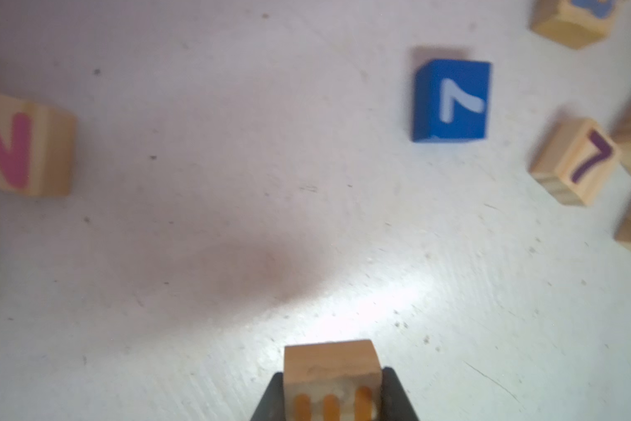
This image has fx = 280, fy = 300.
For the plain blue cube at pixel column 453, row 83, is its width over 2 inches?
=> no
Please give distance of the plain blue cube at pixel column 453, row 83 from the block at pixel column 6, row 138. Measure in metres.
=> About 0.166 metres.
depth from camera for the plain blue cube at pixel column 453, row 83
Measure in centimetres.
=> That's 11.7 centimetres.
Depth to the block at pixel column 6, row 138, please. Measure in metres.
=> Close to 0.093 metres.
